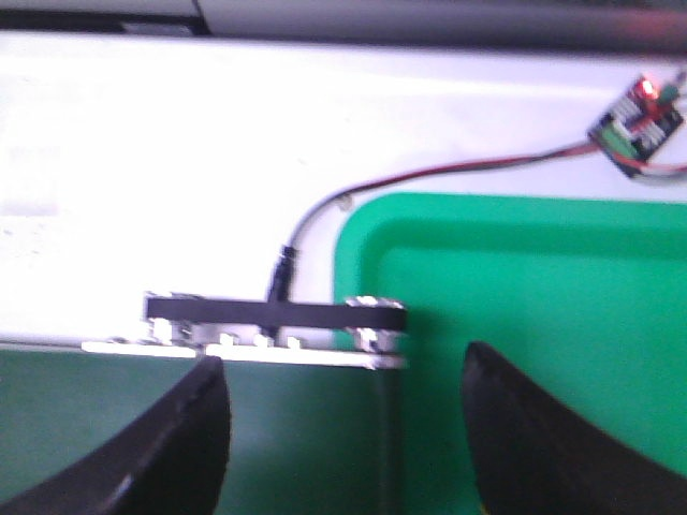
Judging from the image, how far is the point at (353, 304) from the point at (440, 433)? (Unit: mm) 98 millimeters
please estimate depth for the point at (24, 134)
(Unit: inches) 12 inches
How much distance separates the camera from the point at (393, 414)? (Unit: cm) 20 centimeters
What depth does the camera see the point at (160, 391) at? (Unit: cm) 20 centimeters
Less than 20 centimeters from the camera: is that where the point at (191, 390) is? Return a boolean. true
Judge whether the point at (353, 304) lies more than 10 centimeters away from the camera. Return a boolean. true
